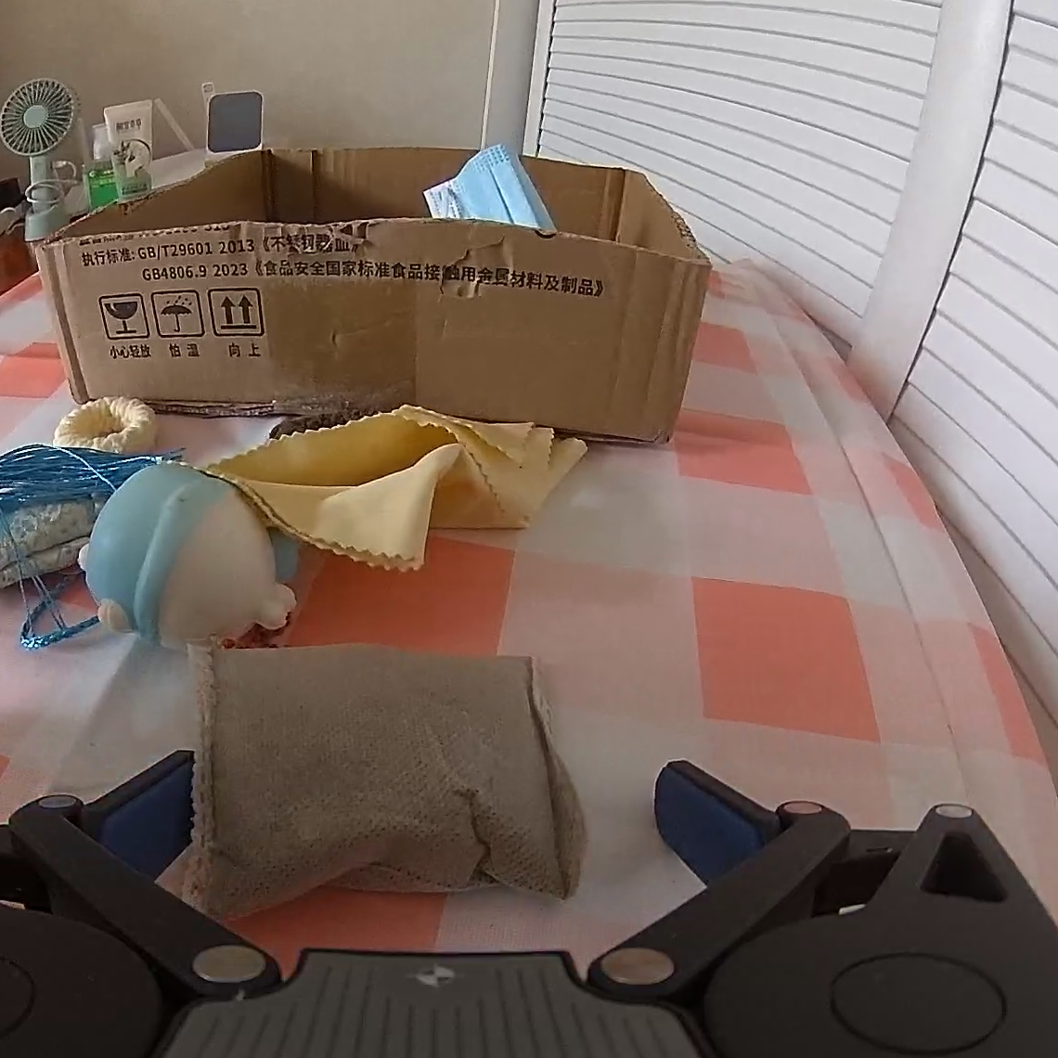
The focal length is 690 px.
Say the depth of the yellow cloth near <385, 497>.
17.4 cm.
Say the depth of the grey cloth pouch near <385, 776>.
13.5 cm.
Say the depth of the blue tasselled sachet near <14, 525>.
18.0 cm.
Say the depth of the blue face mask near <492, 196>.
26.7 cm.
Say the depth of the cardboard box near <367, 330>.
23.2 cm.
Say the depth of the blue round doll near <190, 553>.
15.2 cm.
